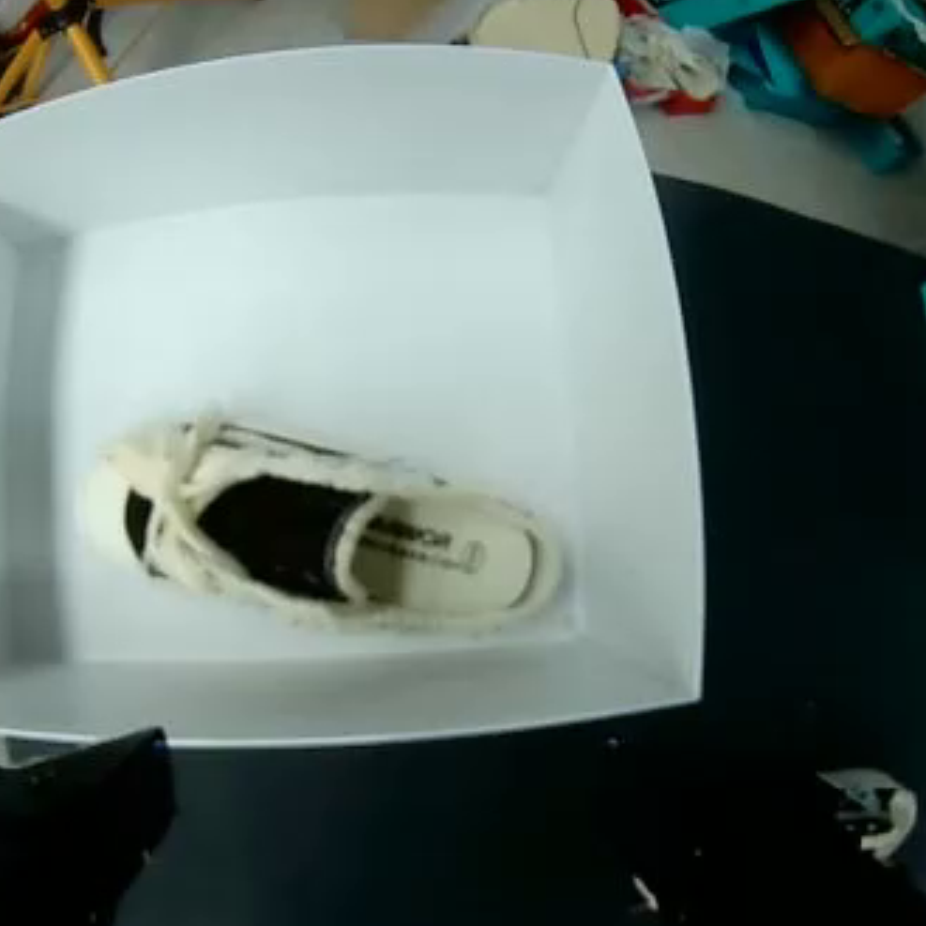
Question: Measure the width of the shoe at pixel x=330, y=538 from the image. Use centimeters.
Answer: I'd put it at 8.1 cm.

